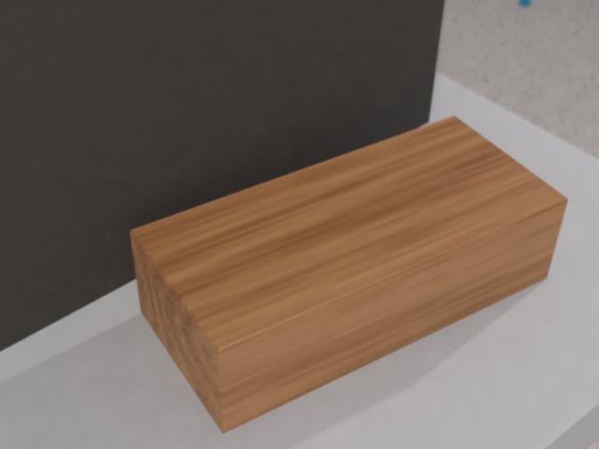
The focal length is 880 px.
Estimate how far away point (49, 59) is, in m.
0.23
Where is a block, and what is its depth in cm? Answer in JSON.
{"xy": [341, 264], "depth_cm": 24.8}
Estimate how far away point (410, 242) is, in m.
0.26
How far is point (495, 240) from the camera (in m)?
0.27
